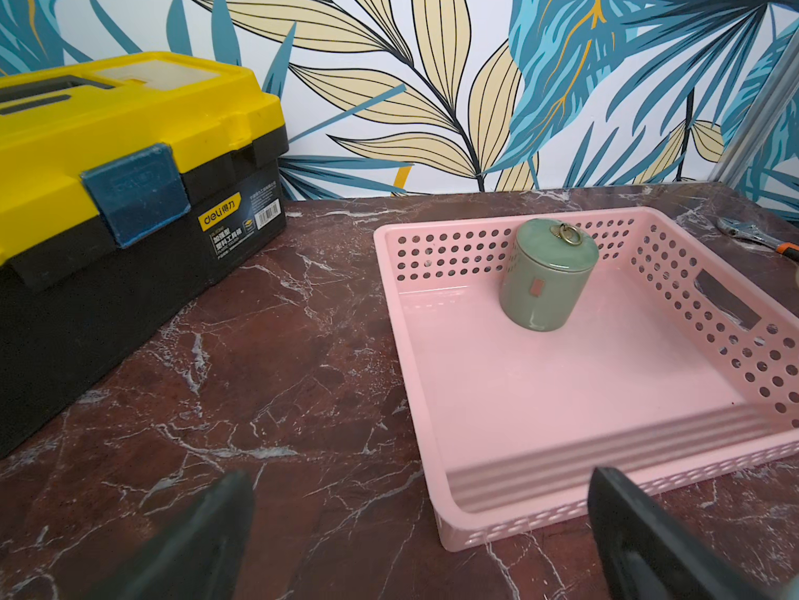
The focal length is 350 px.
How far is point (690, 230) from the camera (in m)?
0.563
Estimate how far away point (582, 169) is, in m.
0.668
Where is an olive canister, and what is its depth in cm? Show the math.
Position in the image: (555, 255)
Edges: (518, 324), (568, 224)
Apparent span = sqrt((568 - 518)**2 + (324 - 224)**2) = 112 px
Physical span ~ 10.8 cm
Distance = focal length * physical span / apparent span = 350 * 10.8 / 112 = 33.8 cm
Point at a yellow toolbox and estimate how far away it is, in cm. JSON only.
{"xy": [99, 176], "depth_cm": 24.6}
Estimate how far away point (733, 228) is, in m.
0.553
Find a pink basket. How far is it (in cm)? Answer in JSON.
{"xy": [681, 385], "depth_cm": 34.3}
